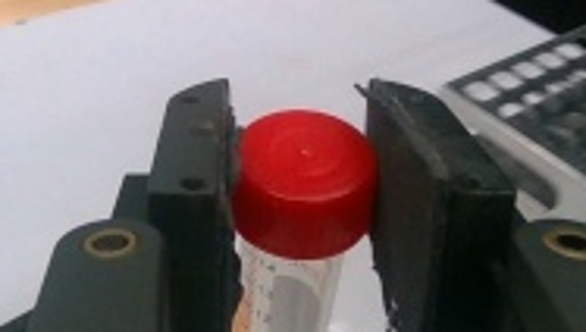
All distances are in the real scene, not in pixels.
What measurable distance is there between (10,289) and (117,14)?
0.271 meters

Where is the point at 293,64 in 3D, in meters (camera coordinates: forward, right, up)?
(0.508, -0.001, 0.077)

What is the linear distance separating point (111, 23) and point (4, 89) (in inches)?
4.40

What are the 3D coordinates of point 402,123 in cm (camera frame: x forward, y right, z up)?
(9.3, 1.4, 0.6)

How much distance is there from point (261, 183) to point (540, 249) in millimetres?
37

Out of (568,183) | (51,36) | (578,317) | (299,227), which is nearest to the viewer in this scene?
(578,317)

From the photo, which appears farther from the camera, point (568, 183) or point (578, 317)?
point (568, 183)

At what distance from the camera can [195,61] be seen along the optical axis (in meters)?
0.491

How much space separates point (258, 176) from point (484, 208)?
32 mm

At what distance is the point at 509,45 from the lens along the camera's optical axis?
1.932 feet

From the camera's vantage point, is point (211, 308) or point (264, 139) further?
point (264, 139)

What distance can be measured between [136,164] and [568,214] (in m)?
0.233

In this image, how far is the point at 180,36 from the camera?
511 millimetres

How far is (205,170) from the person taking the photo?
8.0 cm

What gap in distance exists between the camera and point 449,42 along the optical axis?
57.9cm

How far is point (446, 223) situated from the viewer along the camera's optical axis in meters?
0.078

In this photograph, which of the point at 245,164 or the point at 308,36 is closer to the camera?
the point at 245,164

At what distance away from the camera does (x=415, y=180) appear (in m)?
0.085

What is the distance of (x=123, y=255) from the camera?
0.069 meters

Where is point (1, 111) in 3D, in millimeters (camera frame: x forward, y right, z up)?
(408, -182, 34)

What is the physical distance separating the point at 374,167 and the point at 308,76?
1.326 ft

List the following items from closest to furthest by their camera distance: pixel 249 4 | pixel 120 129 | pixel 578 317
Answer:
pixel 578 317 < pixel 120 129 < pixel 249 4

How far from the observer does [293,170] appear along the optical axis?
98mm
